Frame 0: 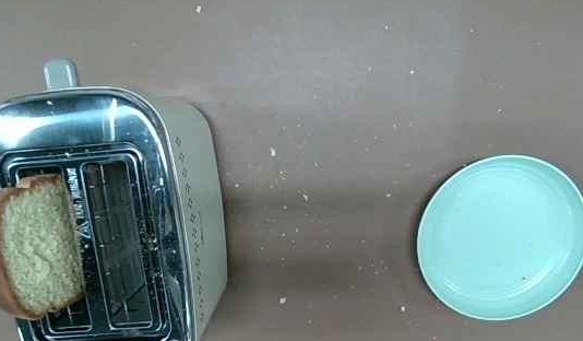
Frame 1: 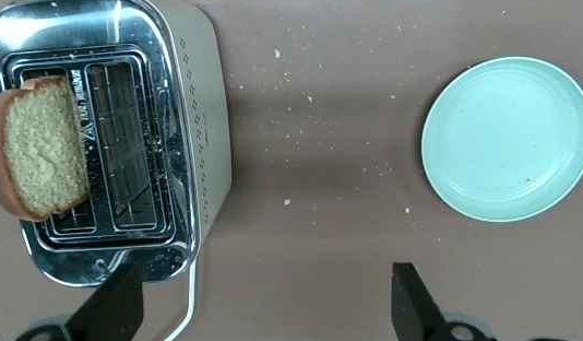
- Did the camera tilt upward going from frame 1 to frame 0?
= yes
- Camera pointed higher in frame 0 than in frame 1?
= yes
